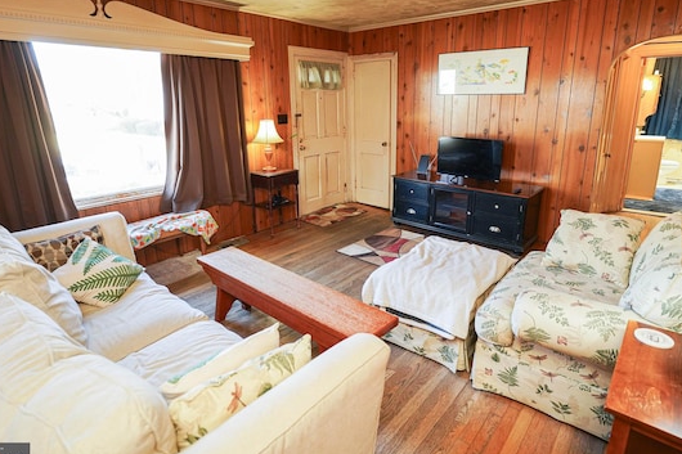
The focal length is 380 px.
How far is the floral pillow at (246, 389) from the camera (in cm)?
97.7
